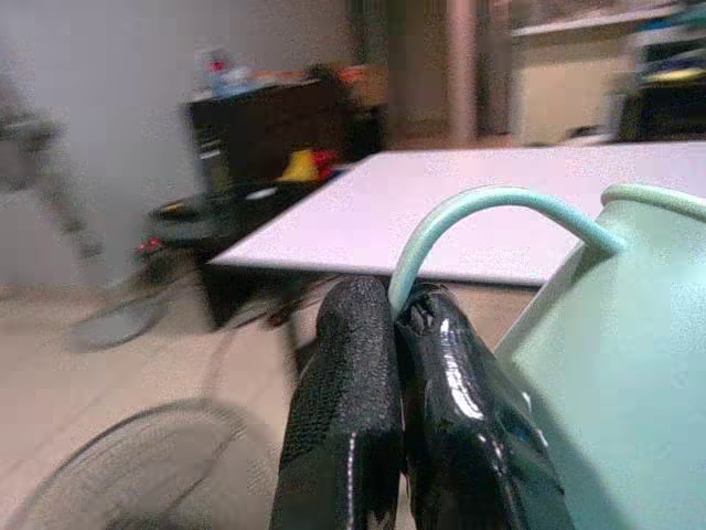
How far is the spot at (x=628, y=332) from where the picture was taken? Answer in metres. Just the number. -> 0.094
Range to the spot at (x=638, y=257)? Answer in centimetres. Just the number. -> 9.9
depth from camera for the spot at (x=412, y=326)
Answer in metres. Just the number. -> 0.077
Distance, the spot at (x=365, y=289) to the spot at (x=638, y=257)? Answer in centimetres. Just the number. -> 6.3
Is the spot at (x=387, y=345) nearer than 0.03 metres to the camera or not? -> No.
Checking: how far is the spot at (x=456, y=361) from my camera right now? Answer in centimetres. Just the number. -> 6.6
